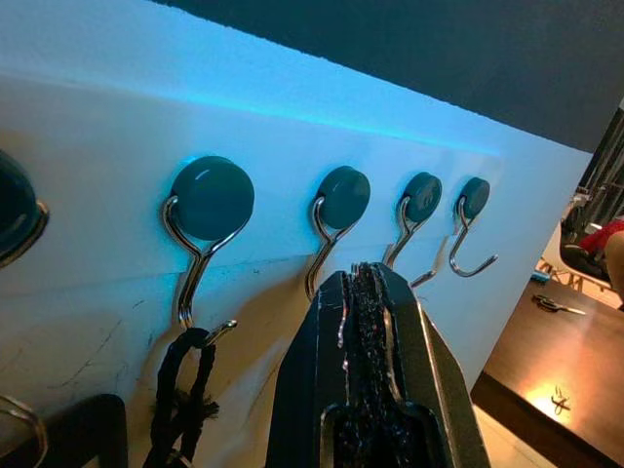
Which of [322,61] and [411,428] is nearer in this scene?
[411,428]

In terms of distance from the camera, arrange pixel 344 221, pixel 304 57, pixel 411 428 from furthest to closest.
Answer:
pixel 344 221
pixel 304 57
pixel 411 428

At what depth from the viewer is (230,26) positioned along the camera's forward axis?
0.071 metres

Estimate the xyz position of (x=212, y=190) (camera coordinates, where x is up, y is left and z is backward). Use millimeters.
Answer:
(9, 20, -77)

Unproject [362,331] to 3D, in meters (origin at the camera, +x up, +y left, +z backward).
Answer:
(-0.019, -0.010, -0.080)

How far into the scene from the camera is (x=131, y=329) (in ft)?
0.277

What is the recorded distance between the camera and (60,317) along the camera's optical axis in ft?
0.240

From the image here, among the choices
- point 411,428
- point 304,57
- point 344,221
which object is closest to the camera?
point 411,428

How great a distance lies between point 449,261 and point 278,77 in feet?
0.395

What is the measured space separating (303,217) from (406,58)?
0.168ft

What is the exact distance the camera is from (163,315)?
0.290 ft

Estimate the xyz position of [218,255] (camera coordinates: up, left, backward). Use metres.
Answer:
(-0.005, 0.022, -0.090)

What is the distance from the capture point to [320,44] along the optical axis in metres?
0.086

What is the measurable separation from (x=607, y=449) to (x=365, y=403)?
0.636m

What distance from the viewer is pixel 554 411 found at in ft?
1.852

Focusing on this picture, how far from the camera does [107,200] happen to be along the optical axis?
0.068 meters

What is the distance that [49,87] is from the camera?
0.182 feet

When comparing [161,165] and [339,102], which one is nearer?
[161,165]

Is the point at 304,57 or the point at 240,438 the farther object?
the point at 240,438

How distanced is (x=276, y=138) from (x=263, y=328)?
5.4 centimetres

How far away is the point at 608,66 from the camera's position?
20.7 centimetres

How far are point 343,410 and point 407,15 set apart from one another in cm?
9.4

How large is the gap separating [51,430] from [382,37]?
11.4 centimetres
